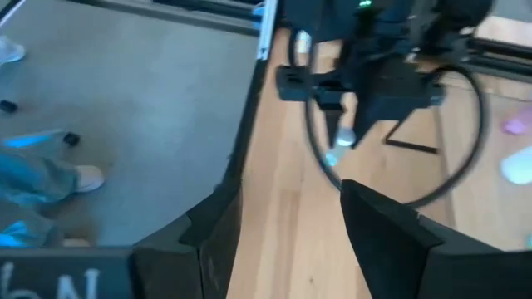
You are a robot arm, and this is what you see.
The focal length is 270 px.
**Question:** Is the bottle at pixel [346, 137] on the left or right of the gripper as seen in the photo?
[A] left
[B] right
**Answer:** [B]

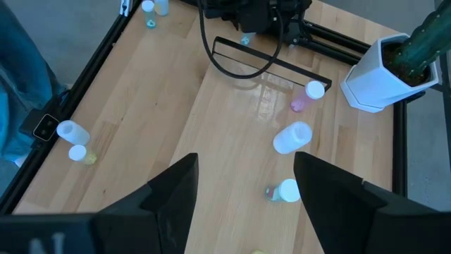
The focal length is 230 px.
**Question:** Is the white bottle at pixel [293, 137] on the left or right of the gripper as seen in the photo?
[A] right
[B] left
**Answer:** [A]

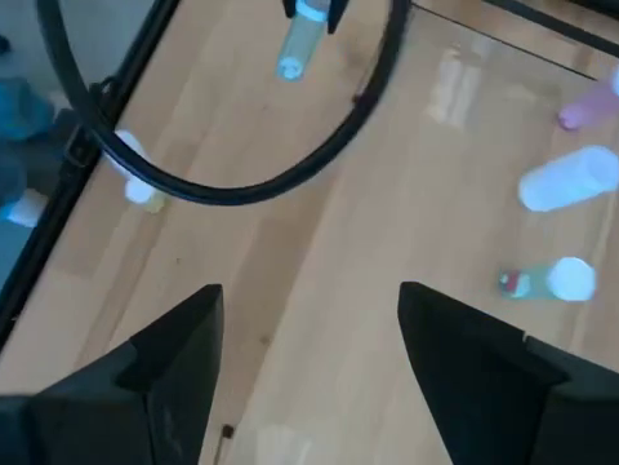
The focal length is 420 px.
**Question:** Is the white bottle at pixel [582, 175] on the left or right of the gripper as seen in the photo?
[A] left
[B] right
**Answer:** [B]

